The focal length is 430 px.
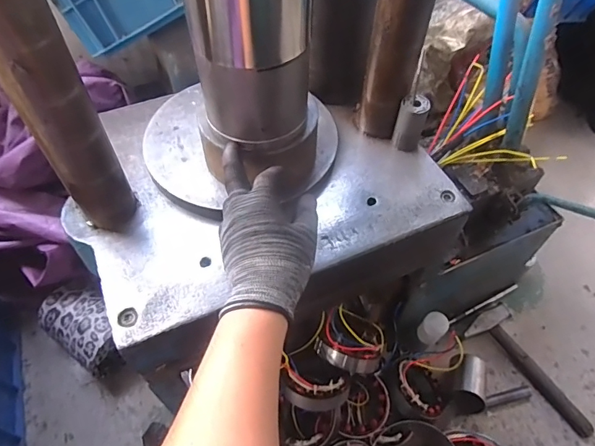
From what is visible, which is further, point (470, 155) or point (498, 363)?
point (498, 363)

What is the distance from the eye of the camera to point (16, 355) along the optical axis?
0.878 metres

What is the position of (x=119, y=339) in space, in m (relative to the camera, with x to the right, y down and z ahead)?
(-0.188, 0.123, 0.457)

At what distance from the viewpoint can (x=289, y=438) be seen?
2.359 ft

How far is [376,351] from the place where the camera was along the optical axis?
0.759 m

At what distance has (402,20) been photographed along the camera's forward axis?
1.638 ft

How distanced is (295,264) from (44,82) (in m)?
0.275

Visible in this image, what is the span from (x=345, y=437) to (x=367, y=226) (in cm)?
40.0

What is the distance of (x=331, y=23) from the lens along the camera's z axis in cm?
57.1

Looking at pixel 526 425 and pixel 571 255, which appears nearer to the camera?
pixel 526 425

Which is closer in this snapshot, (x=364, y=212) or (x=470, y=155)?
(x=364, y=212)

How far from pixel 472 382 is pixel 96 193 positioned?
71.1 cm

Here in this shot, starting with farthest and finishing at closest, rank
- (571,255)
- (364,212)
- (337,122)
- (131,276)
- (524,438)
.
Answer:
(571,255)
(524,438)
(337,122)
(364,212)
(131,276)

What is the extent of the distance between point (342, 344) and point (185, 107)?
46.2cm

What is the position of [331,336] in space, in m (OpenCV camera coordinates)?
(0.059, 0.196, 0.745)

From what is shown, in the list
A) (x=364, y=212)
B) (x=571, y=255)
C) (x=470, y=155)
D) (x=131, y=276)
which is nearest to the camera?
(x=131, y=276)

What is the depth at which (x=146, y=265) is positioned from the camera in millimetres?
512

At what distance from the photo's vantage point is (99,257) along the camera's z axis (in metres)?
0.513

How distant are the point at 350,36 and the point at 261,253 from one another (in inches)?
14.13

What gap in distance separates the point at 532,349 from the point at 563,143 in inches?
26.80

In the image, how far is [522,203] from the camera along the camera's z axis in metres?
0.677

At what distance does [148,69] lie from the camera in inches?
41.89

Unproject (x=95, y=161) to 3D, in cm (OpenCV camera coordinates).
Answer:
(-21.7, -6.6, 46.5)
